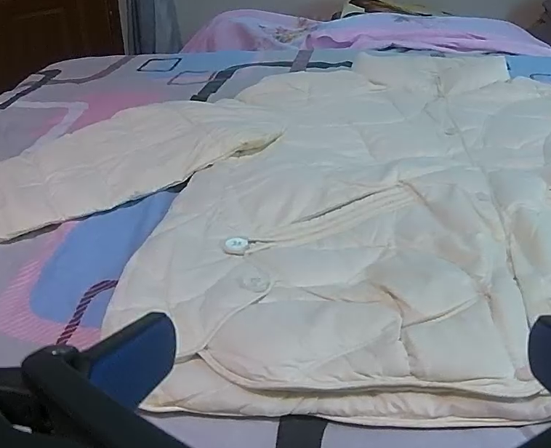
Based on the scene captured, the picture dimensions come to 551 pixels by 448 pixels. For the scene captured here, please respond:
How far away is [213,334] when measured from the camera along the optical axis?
13.19 inches

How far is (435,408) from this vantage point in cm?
27.9

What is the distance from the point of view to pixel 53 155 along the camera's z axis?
58.8 cm

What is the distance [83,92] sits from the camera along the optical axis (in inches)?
31.85

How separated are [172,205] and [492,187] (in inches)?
11.30

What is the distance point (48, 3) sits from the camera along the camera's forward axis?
2144 millimetres

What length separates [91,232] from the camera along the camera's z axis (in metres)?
0.48

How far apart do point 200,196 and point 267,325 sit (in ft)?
0.64

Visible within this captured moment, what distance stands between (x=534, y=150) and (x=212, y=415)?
0.43 meters

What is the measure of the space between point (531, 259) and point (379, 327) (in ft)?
0.43

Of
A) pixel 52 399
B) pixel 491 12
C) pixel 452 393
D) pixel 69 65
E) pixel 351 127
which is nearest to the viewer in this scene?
pixel 52 399

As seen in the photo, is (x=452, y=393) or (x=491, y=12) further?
(x=491, y=12)

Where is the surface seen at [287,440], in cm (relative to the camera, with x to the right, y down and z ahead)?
(0.4, 11.9, 28.4)

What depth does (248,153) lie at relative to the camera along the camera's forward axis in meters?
0.56

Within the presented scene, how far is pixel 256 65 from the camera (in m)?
0.87

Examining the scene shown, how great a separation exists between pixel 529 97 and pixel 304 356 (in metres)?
0.52

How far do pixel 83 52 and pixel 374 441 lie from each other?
7.682 feet

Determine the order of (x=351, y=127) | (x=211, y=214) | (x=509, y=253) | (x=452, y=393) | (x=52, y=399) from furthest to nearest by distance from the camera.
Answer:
1. (x=351, y=127)
2. (x=211, y=214)
3. (x=509, y=253)
4. (x=452, y=393)
5. (x=52, y=399)

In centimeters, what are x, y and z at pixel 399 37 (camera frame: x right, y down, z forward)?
(24.3, -37.5, 102.4)

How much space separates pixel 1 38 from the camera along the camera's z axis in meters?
2.26

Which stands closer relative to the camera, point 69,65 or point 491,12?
point 69,65

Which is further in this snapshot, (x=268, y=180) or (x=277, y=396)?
(x=268, y=180)

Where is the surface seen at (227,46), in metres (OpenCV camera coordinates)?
(-0.135, -0.467, 1.386)
